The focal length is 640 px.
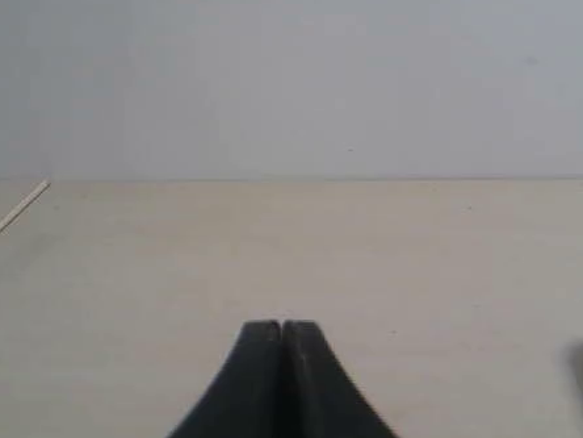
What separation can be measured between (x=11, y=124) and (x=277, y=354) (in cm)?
62.5

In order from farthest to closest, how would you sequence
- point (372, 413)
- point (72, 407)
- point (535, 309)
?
point (535, 309), point (72, 407), point (372, 413)

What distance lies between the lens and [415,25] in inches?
22.46

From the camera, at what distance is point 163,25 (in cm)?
58.3

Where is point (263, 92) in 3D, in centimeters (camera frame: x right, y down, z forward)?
(-2.7, -12.1, 61.3)

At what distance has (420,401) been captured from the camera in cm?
39.4

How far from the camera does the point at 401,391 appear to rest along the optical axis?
402 millimetres

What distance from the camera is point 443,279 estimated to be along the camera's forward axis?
0.506 meters

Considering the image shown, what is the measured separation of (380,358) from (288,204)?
232 mm

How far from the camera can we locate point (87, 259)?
0.547 meters

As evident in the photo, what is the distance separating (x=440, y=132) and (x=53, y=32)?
0.377m

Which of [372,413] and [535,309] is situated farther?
[535,309]

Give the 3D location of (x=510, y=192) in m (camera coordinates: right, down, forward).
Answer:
(0.213, -0.026, 0.635)

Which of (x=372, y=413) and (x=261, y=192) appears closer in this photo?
(x=372, y=413)

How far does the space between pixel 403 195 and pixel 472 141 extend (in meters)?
0.083

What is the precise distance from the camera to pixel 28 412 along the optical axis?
1.300ft

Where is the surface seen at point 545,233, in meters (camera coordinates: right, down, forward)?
(0.218, 0.012, 0.562)

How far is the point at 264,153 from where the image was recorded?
64.9cm

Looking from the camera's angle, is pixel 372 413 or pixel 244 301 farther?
pixel 244 301

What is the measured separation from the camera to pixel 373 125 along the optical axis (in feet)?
2.053

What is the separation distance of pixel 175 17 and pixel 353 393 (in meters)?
0.541

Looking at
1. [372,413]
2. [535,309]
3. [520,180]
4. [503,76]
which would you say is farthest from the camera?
[520,180]

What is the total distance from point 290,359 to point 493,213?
0.530 m
